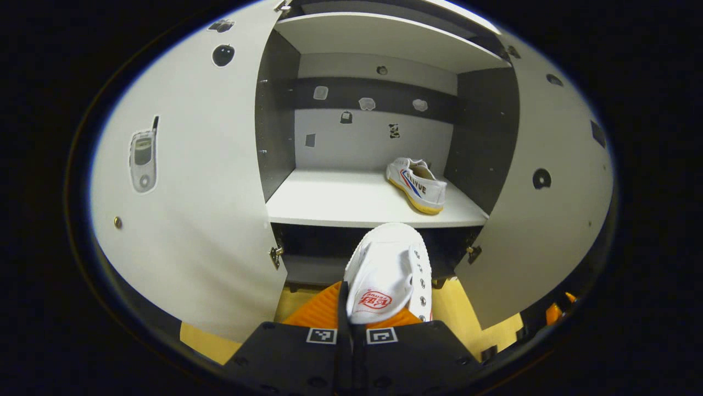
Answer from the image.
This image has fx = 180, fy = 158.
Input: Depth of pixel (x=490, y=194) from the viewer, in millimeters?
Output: About 307 mm.
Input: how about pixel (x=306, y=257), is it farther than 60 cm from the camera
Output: no
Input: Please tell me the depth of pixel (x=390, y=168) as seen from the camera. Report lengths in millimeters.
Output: Roughly 447 mm from the viewpoint.
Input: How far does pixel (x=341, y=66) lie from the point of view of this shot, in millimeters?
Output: Maybe 368 mm.
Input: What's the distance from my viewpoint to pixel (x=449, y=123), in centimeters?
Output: 45.4 cm or so.
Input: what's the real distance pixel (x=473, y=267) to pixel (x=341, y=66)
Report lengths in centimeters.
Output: Looks like 69.3 cm.
